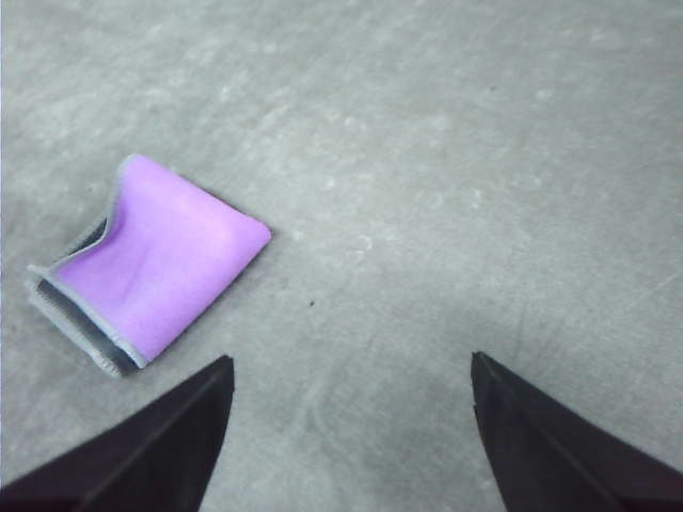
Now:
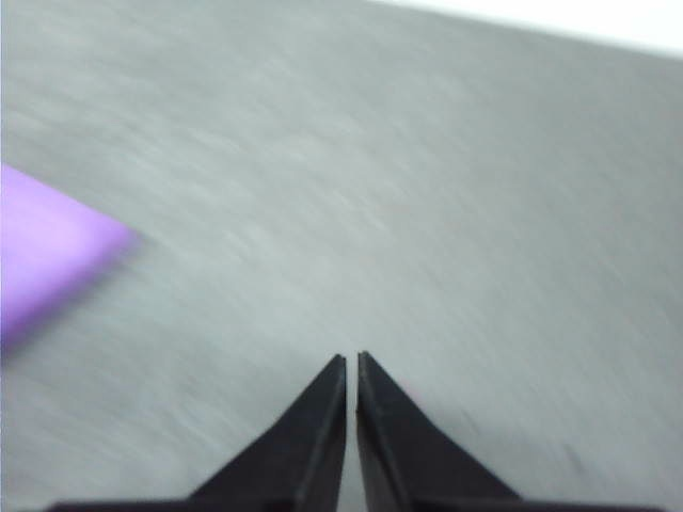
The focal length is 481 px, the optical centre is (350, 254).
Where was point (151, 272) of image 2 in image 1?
[286, 271]
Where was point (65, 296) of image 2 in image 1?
[213, 295]
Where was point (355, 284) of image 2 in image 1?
[489, 298]
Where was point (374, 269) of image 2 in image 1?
[509, 282]
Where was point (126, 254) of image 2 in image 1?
[263, 249]
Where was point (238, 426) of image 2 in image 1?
[371, 443]
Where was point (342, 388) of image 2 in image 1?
on the gripper
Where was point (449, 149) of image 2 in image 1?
[605, 131]
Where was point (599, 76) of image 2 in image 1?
out of view
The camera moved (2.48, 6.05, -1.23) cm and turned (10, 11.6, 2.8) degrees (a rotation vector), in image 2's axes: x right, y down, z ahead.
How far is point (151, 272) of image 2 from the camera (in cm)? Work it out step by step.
Match in image 1: (286, 271)
Lens distortion: small
Corrected for the turn = (286, 271) rotated by (-10, -11.6, -2.8) degrees = (183, 366)
Shift in y = 366 - 272 = 94 px
Pixels from centre = 366 - 254 = 112 px
Depth = (focal length × move down - pixels from centre × move ahead) / shift = (481 × 6.05 - 112 × (-1.23)) / 94 = (2910.05 - (-137.76)) / 94 = 3047.81 / 94 = 32.4 cm
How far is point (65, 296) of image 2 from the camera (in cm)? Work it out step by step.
Match in image 1: (213, 295)
Lens distortion: small
Corrected for the turn = (213, 295) rotated by (-10, -11.6, -2.8) degrees = (97, 400)
Shift in y = 400 - 296 = 104 px
Pixels from centre = 400 - 254 = 146 px
Depth = (focal length × move down - pixels from centre × move ahead) / shift = (481 × 6.05 - 146 × (-1.23)) / 104 = (2910.05 - (-179.58)) / 104 = 3089.63 / 104 = 29.7 cm
